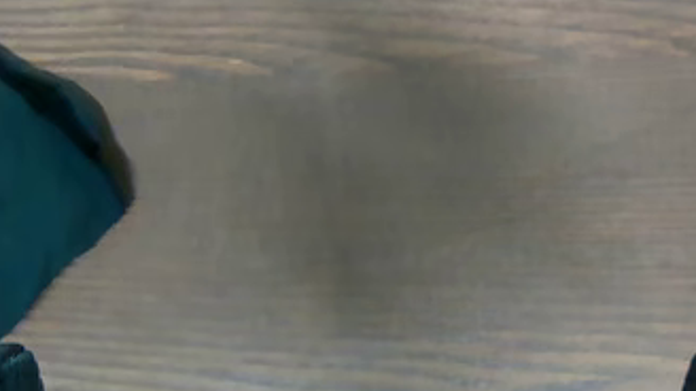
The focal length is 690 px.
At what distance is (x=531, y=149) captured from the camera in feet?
1.27

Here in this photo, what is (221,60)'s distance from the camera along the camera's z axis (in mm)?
421

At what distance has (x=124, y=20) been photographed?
0.43 m

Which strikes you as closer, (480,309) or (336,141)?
(480,309)

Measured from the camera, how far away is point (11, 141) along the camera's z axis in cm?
34.8

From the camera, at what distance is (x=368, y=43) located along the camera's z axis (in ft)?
1.37

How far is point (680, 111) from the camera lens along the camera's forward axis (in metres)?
0.39

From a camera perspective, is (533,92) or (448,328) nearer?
(448,328)

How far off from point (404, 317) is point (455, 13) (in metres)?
0.19

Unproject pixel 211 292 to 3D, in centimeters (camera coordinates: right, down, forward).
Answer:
(-7.3, 5.1, 37.5)

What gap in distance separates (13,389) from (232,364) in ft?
0.91

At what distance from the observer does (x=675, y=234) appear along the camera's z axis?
366 mm

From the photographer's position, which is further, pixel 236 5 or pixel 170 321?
pixel 236 5

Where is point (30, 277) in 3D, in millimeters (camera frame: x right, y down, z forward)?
(-161, 41, 358)

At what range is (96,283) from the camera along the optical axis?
1.249ft

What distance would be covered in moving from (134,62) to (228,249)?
0.449ft

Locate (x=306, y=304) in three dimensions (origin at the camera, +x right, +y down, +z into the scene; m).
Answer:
(-0.021, 0.056, 0.369)

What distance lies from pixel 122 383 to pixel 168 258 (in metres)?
0.07

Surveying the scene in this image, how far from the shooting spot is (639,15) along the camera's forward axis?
41.0cm

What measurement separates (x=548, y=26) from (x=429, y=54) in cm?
7.6

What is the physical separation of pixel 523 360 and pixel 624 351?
0.168ft
